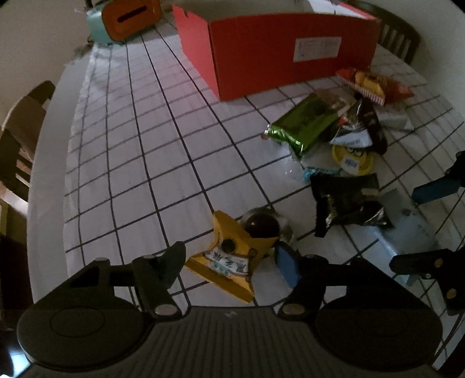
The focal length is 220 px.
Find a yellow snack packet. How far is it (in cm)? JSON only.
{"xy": [229, 256], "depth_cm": 14.3}
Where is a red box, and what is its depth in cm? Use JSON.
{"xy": [290, 58], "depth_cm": 22.5}
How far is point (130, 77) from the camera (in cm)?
33.1
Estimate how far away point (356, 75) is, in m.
0.218
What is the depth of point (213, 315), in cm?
5.7
